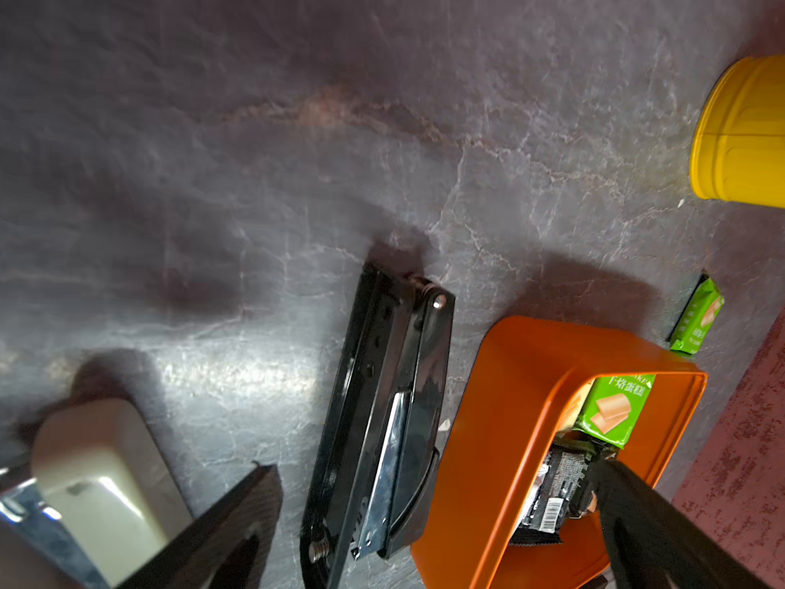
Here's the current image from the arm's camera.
(1) In a swap of the green packet @ column 616, row 397 and the long black metal stapler, is the green packet @ column 616, row 397's trip across the image toward the left or right?
Solution: left
(2) If the long black metal stapler were shoved straight toward the green packet @ column 616, row 397, which way would it slide in the camera's view, left or right?
Solution: right
